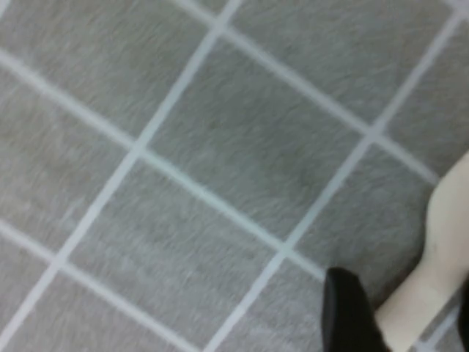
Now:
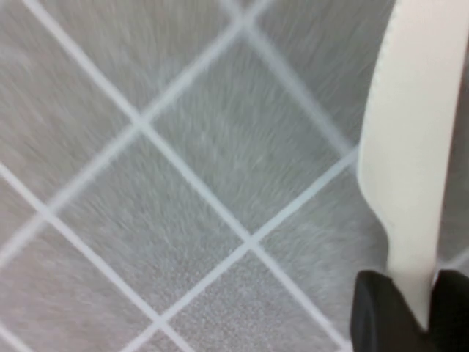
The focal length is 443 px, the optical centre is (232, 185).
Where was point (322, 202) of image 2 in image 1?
[278, 295]
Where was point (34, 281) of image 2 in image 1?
out of view
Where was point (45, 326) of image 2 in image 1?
out of view
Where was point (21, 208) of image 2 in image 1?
out of view
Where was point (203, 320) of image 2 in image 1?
out of view
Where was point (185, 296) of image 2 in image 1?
out of view
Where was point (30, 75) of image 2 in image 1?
out of view
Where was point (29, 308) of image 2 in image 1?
out of view
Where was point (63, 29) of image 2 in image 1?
out of view
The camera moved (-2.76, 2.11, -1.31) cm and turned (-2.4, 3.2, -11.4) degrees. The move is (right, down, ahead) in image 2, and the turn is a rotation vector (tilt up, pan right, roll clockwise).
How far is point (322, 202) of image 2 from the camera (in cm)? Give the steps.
In image 1: (278, 295)
Lens distortion: small
Without the rotation = (278, 295) rotated by (2.4, -3.2, 11.4) degrees = (232, 280)
Disparity in x = 232 - 322 = -90 px
Pixels from centre = 232 - 232 = 0 px
Depth = (focal length * move right - pixels from centre * move ahead) / disparity = (443 * (-2.76) - 0 * (-1.31)) / (-90) = (-1222.68 - 0) / (-90) = -1222.68 / (-90) = 13.6 cm
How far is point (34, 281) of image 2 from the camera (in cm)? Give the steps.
In image 1: out of view, so can't triangulate
Estimated depth: about 13.9 cm
